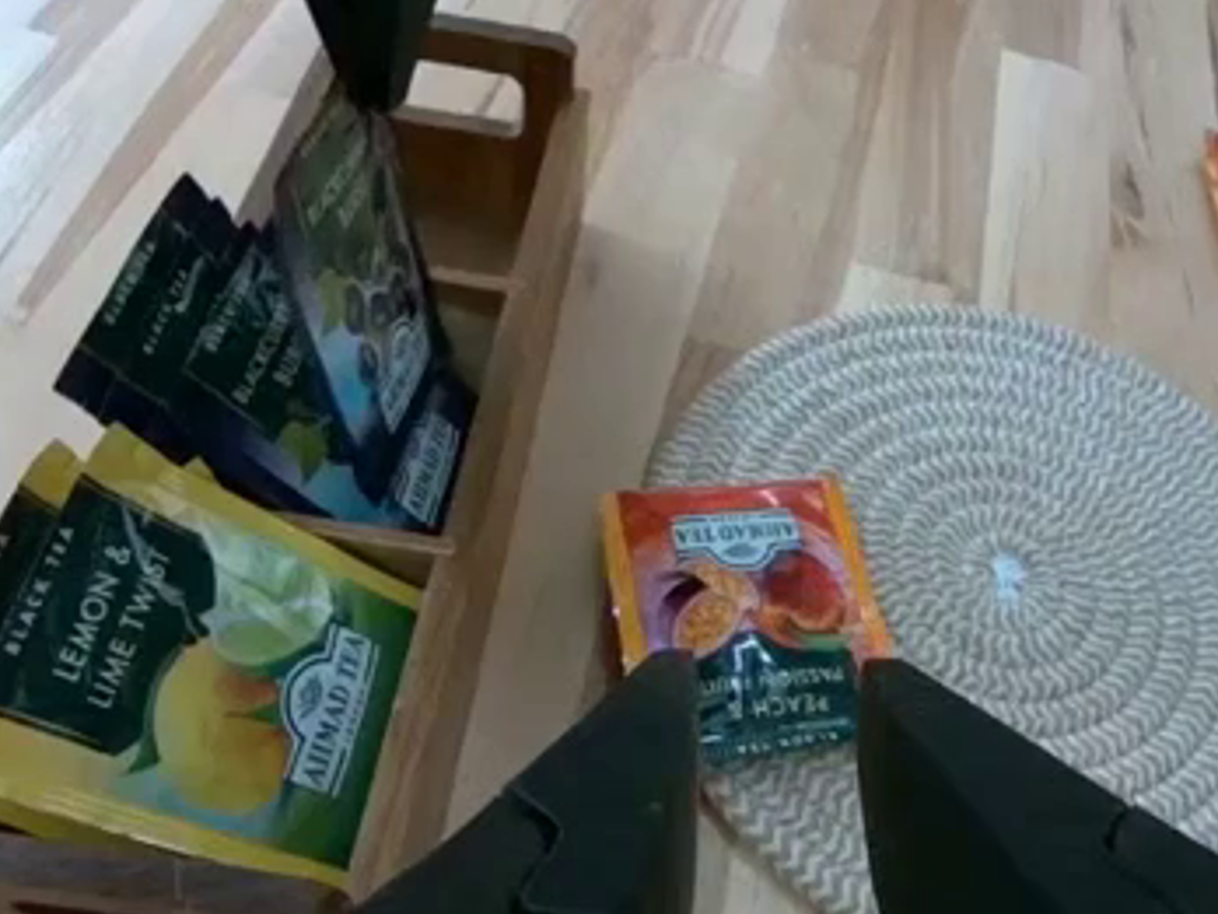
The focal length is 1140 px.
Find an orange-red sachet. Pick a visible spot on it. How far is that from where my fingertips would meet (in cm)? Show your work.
Where the fingertips would meet: at (803, 718), depth ≈ 11.0 cm
Orange-red sachet: at (743, 593), depth ≈ 28.0 cm
Forward = object depth − fingertip depth = 28.0 − 11.0 = 17.0 cm
Right of the fingertips ≈ 0.1 cm
Down from the fingertips ≈ -0.1 cm
Distance = √(forward² + right² + down²) = √(17.0² + 0.1² + (-0.1)²) = 17.0 cm
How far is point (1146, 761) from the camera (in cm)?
27.6
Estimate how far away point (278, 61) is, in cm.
39.4
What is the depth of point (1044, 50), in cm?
45.6
